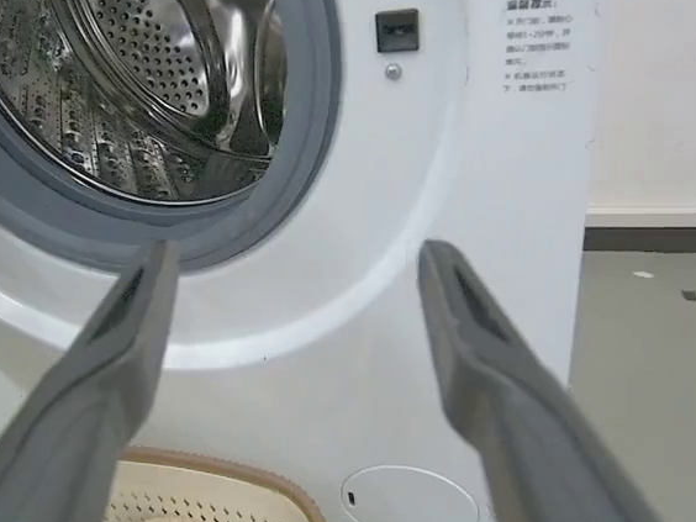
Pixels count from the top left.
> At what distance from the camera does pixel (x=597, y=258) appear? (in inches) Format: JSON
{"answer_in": 36.7}
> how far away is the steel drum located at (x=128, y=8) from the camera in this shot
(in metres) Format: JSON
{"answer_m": 0.710}
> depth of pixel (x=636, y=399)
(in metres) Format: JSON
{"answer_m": 0.717}
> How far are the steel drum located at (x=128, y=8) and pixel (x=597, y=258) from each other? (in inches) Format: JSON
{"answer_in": 29.2}
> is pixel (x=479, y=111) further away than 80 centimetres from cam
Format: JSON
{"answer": false}
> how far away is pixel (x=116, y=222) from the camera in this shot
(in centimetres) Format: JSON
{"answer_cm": 47.7}
